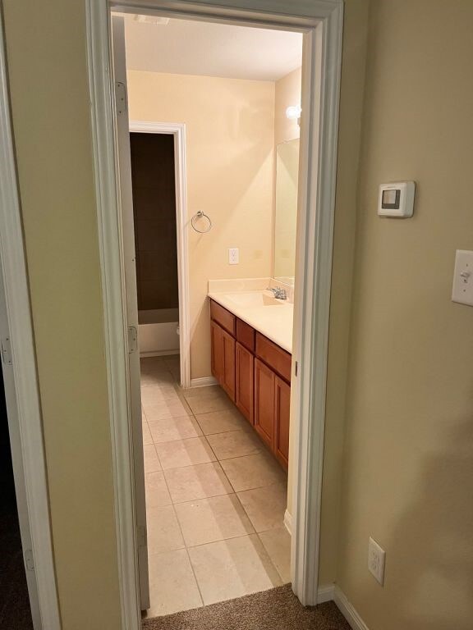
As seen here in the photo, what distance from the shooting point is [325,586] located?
194 cm

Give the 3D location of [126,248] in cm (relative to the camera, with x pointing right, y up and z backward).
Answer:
(-36, 22, -161)

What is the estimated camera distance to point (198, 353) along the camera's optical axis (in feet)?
13.4

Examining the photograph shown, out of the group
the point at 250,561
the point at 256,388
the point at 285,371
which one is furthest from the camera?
the point at 256,388

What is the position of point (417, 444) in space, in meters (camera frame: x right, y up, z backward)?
(0.52, -0.37, -1.42)

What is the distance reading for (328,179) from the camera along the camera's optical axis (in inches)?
63.1

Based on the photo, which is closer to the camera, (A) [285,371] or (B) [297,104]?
(A) [285,371]

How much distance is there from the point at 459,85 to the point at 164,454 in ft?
8.45

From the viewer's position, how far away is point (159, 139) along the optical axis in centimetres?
535

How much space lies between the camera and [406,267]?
4.65ft

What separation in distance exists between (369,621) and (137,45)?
122 inches

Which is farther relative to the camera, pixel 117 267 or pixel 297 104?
pixel 297 104

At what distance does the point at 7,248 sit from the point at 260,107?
288cm

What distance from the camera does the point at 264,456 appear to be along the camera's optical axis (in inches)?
120

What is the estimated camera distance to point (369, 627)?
5.66 feet

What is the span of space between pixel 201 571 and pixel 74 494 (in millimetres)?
848

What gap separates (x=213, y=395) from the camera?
398 centimetres

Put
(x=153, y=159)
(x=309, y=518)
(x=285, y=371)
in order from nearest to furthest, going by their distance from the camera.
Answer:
(x=309, y=518) → (x=285, y=371) → (x=153, y=159)

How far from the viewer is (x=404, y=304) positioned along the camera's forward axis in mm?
1436

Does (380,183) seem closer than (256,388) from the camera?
Yes

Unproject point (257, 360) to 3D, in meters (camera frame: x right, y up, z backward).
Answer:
(0.13, -0.28, -3.04)

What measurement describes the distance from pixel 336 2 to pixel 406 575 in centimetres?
175

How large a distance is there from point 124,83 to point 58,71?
26 cm
